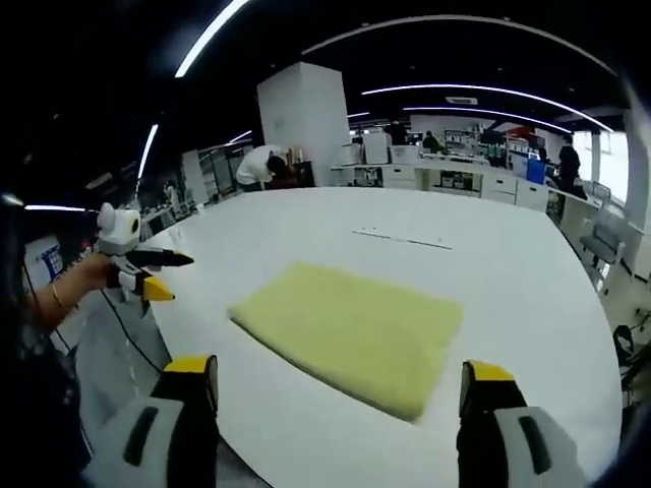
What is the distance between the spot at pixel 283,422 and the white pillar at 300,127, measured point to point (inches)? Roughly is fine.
120 inches.
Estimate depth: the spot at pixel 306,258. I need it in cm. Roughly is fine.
53 centimeters.
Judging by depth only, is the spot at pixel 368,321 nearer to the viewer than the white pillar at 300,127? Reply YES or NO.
YES.
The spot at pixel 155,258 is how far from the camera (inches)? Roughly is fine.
10 inches.
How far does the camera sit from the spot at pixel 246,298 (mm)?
417 millimeters.
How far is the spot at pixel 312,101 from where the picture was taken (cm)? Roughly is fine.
233 centimeters.
